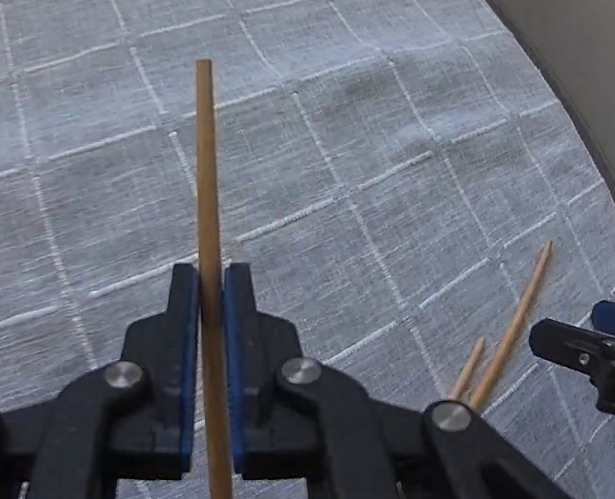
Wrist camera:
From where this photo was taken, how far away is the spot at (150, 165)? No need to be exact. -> 22 cm
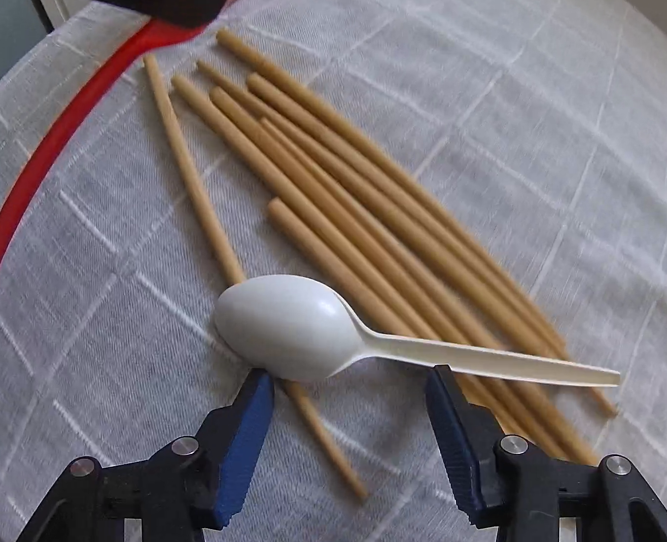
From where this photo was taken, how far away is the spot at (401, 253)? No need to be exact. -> 13 cm
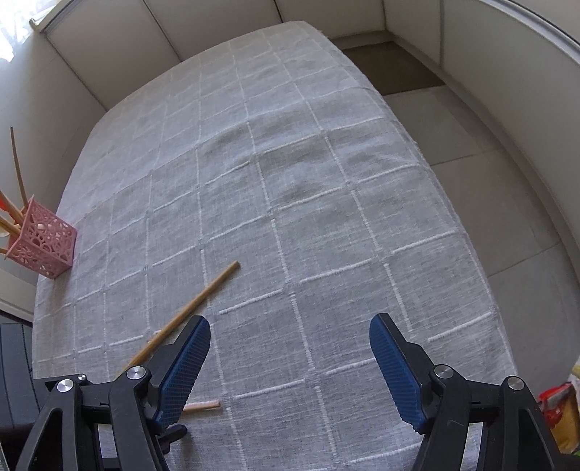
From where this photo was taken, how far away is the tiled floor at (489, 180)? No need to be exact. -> 49 cm
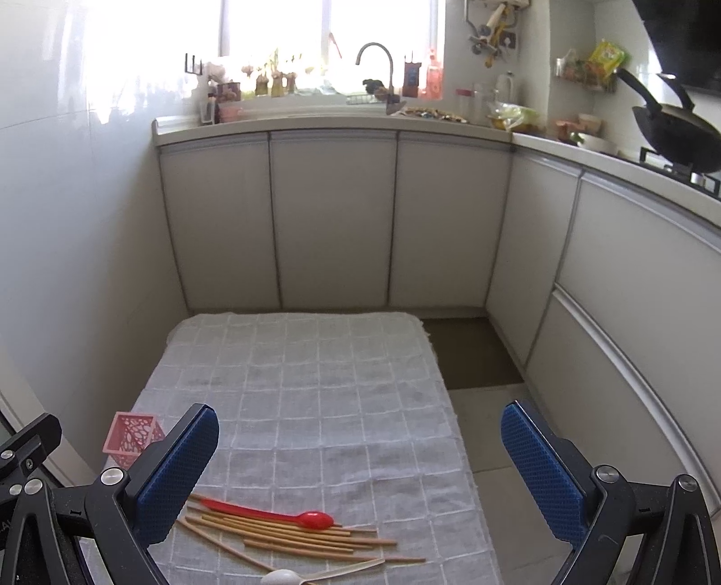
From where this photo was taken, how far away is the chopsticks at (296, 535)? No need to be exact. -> 35 cm
